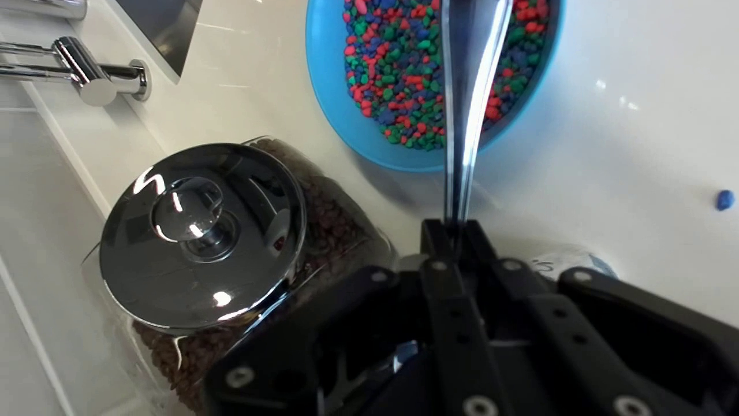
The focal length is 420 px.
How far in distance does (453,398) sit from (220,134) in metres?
0.483

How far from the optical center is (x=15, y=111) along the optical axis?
516 millimetres

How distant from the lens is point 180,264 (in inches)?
10.29

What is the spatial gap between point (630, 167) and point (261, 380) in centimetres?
25.6

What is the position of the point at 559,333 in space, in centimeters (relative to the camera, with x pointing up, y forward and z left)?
(-2.6, 9.1, -4.0)

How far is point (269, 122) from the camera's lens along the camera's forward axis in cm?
44.2

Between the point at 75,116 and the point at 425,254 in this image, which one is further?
the point at 75,116

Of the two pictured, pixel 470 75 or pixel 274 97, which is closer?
pixel 470 75

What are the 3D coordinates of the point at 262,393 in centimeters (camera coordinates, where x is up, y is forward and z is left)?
(-3.6, 8.2, 2.1)

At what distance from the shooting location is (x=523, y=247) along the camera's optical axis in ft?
0.999

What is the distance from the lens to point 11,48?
493 millimetres

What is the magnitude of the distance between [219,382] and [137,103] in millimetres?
622

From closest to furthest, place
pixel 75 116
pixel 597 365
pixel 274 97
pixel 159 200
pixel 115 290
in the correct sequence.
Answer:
pixel 597 365 < pixel 115 290 < pixel 159 200 < pixel 274 97 < pixel 75 116

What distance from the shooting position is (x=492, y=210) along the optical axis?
1.028ft

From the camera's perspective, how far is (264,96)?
0.440 m

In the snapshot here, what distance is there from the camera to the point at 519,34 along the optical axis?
245mm

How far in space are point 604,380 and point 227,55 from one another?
47.9 cm

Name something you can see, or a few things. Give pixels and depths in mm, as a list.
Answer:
- silver spoon [470, 81]: 132 mm
- blue bowl [329, 75]: 314 mm
- chrome lid [202, 231]: 261 mm
